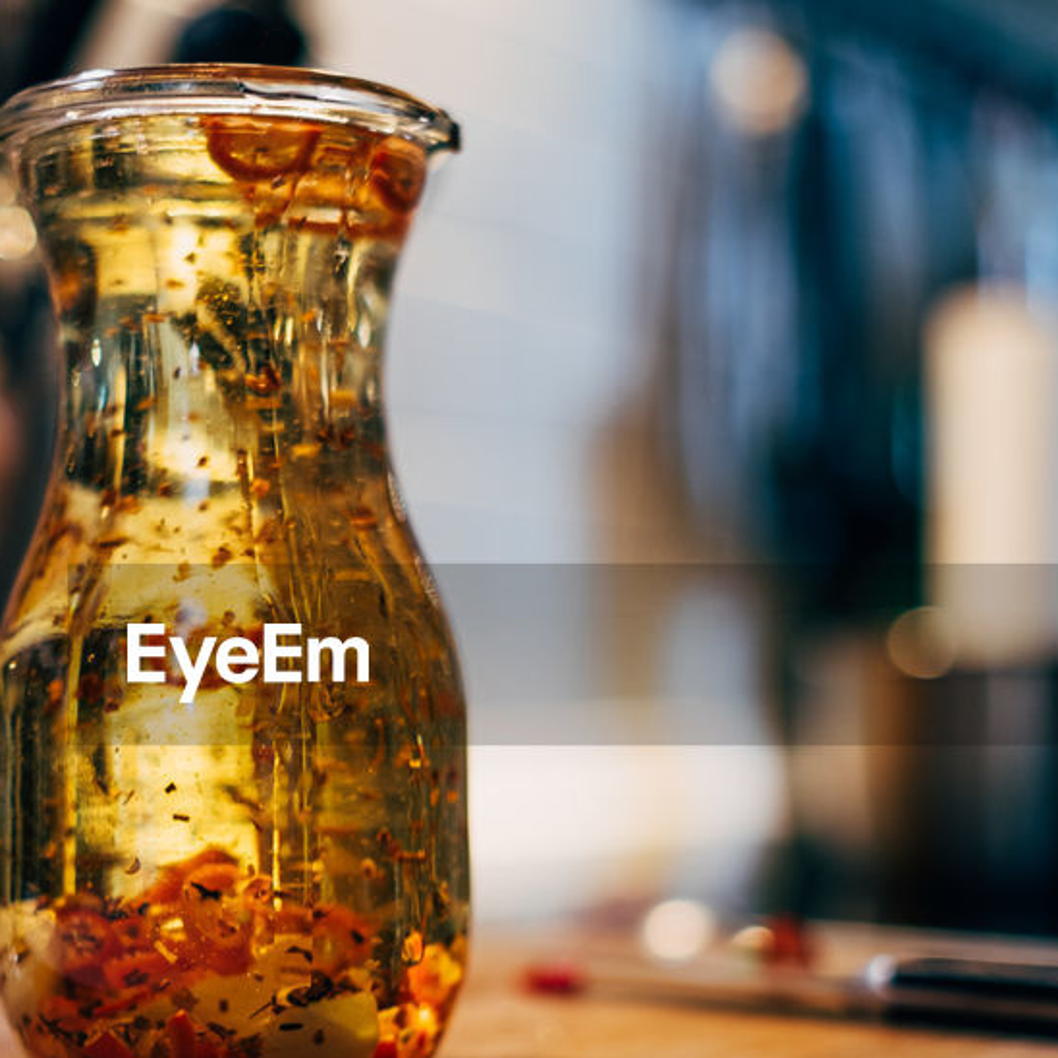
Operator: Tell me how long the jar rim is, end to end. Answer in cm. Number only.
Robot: 6.2
